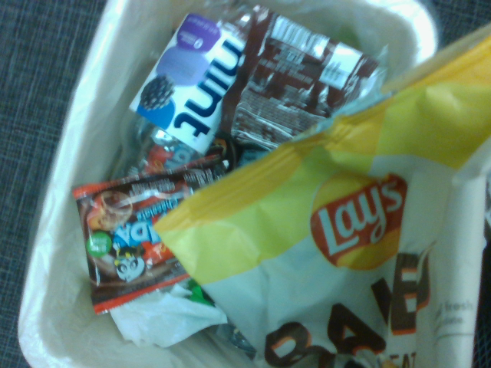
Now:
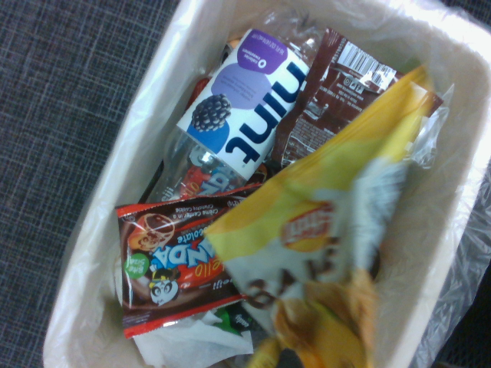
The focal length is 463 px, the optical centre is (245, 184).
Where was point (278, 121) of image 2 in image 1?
[223, 94]
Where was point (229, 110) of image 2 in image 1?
[173, 88]
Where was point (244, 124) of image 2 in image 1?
[189, 100]
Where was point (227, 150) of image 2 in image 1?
[175, 126]
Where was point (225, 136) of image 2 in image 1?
[171, 112]
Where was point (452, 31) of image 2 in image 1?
out of view
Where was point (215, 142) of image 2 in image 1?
[163, 119]
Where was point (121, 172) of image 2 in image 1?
[72, 153]
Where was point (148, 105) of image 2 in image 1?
[91, 87]
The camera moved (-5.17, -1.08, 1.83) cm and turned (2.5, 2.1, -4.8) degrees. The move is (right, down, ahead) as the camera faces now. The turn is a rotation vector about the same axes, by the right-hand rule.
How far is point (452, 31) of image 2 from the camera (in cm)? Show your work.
Match in image 1: out of view, so can't triangulate
Estimated depth ≈ 33.4 cm
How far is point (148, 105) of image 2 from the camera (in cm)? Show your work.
Match in image 1: (91, 87)
Lens distortion: small
With the camera's turn undone = (91, 87) rotated by (-2.5, -2.1, 4.8) degrees = (81, 94)
Parallax in x = 81 − 148 = -67 px
Pixels from centre = 81 − 245 = -164 px
Depth = (focal length × move right − pixels from centre × move ahead) ÷ parallax = (463 × (-5.17) − (-164) × 1.83) ÷ (-67) = (-2393.71 − (-300.12)) ÷ (-67) = -2093.59 ÷ (-67) = 31.2 cm
